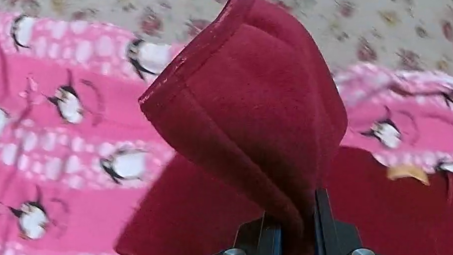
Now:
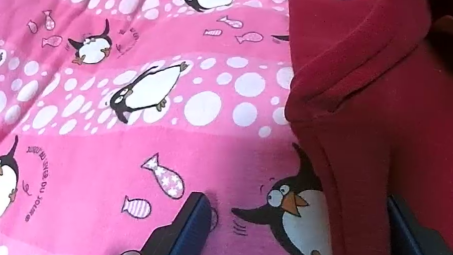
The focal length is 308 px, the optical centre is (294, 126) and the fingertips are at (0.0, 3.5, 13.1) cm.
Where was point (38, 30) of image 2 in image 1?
out of view
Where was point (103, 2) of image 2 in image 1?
[31, 164]
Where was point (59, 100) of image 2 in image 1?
out of view
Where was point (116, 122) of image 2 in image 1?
out of view
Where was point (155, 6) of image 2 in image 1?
[78, 171]
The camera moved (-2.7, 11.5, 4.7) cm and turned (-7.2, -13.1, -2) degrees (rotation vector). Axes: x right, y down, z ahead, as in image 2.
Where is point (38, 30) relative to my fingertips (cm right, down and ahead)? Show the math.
Same point in image 1: out of view, so can't triangulate
Estimated depth ≈ 18.7 cm
Right of the camera ≈ -22.2 cm
Down from the camera ≈ -8.3 cm
From the fingertips = (right, down, depth) - fingertips = (-22.2, -8.3, 18.7) - (0.0, 3.5, 13.1) = (-22.2, -11.8, 5.6) cm
Between the fingers? no
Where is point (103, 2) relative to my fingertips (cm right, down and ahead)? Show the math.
Same point in image 1: (31, 164)
Lens distortion: too large to triangulate
Estimated depth ≈ 23.3 cm
Right of the camera ≈ -18.1 cm
Down from the camera ≈ -11.7 cm
From the fingertips = (right, down, depth) - fingertips = (-18.1, -11.7, 23.3) - (0.0, 3.5, 13.1) = (-18.1, -15.2, 10.2) cm
Between the fingers? no
